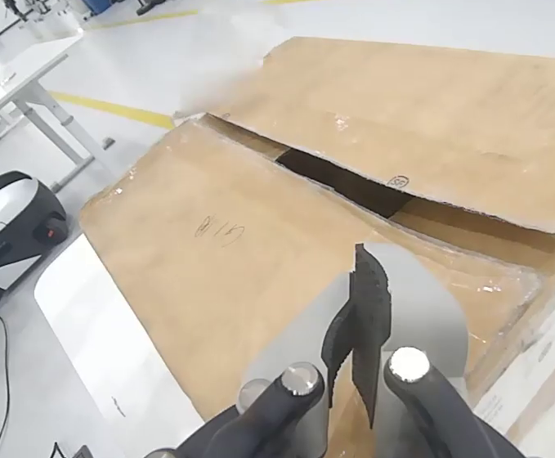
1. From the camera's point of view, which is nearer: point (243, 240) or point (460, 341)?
In this photo, of point (243, 240) and point (460, 341), the one closer to the camera is point (460, 341).
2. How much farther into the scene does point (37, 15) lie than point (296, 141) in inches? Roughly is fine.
The depth gap between point (296, 141) and the farther point (37, 15) is 214 inches.
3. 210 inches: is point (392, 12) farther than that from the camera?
no
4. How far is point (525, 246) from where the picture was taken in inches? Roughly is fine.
The distance from the camera to point (525, 246) is 5 inches.
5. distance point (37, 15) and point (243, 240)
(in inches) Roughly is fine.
Measured point to point, point (37, 15) and point (243, 240) are 266 inches apart.
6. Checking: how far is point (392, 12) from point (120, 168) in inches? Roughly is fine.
The distance of point (392, 12) from point (120, 168) is about 69 inches.
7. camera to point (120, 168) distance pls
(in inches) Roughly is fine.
From the viewpoint of this photo, point (120, 168) is 96 inches away.
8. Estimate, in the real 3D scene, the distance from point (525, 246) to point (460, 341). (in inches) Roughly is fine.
distance from point (525, 246) to point (460, 341) is roughly 3 inches
